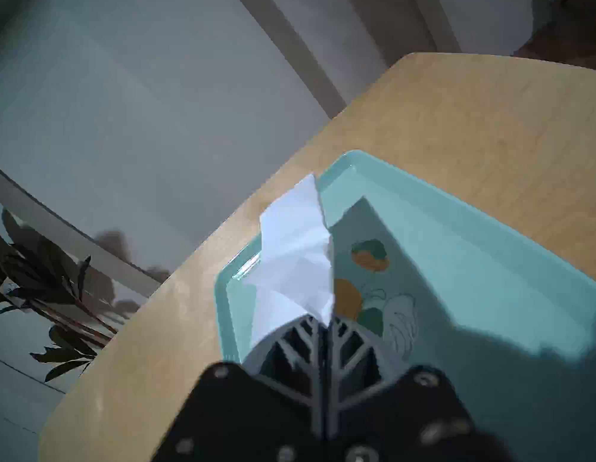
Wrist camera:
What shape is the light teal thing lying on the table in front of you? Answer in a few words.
Rectangular with rounded corners
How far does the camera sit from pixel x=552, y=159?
18.0cm
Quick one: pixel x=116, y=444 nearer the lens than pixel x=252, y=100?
yep
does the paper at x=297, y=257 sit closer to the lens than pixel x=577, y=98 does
yep
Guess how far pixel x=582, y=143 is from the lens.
16.9cm
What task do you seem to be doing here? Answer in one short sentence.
I seem to be folding or handling a piece of white paper over a tray.
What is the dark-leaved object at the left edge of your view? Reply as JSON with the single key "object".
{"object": "plant"}
